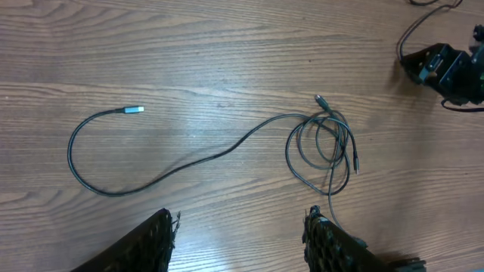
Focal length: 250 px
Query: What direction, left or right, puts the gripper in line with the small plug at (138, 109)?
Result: left
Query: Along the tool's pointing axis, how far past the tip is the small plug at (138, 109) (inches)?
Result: approx. 12.0 in
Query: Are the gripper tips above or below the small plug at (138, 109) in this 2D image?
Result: below
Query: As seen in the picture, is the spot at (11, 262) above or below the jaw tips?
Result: below
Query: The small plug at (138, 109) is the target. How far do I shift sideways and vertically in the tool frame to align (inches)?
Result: left by 6.6 in, down by 2.5 in
